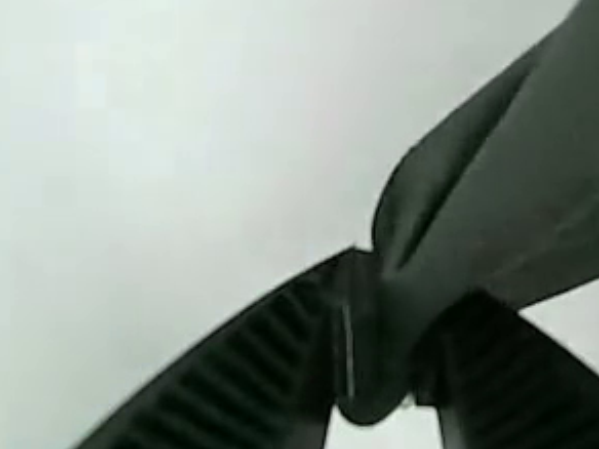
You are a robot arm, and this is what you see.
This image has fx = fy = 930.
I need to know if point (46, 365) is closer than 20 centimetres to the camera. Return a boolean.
False

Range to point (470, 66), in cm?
30.9 centimetres.

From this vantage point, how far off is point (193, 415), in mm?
101 millimetres.

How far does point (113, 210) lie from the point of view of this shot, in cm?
37.7 centimetres.

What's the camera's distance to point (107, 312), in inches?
15.1 inches.

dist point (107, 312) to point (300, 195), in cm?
9.5 centimetres.

